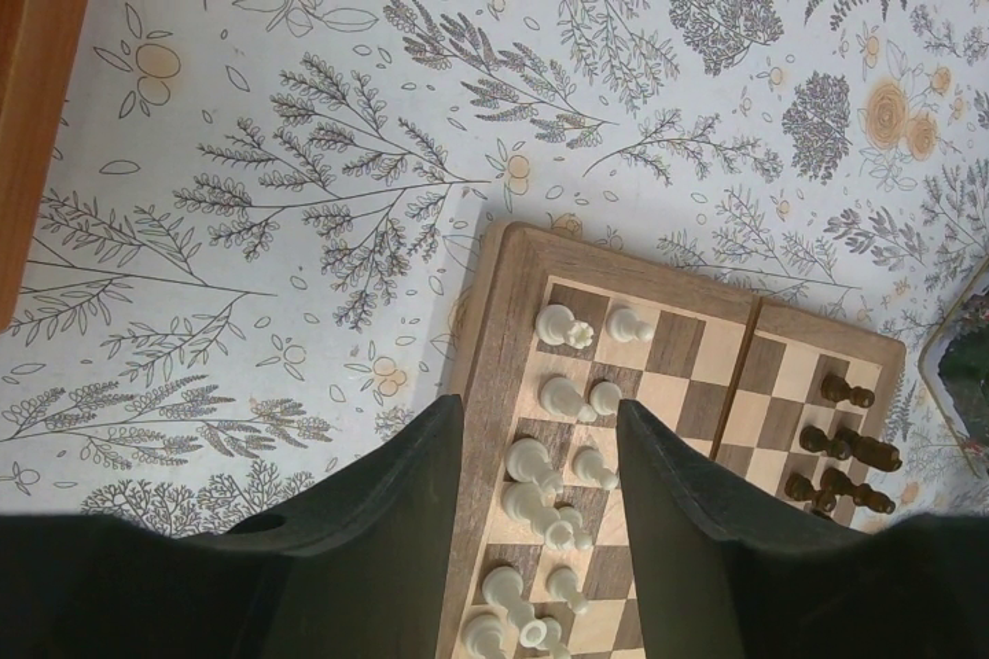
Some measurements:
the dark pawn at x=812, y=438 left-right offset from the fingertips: Right by 156 mm
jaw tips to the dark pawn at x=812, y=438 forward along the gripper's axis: 95 mm
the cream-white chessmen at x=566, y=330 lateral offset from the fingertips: Right by 8 mm
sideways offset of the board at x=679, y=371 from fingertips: Right by 66 mm
